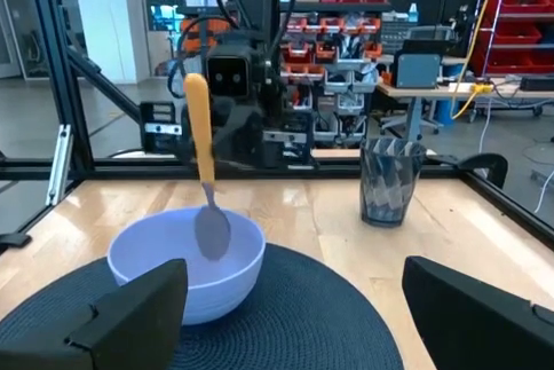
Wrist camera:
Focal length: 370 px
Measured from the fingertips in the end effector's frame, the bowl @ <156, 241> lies 12.2 centimetres to the left, 11.9 centimetres down and 27.0 centimetres forward.
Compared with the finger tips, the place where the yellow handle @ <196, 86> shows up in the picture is higher.
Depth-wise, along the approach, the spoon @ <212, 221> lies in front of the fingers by 28.8 centimetres.
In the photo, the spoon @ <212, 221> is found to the left of the gripper.
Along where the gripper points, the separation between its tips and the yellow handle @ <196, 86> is 19.7 centimetres.
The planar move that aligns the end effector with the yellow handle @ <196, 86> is 5.7 centimetres to the left and 4.4 centimetres up.
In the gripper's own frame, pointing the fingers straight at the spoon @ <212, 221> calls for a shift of 6.2 centimetres to the left and 10.4 centimetres down.
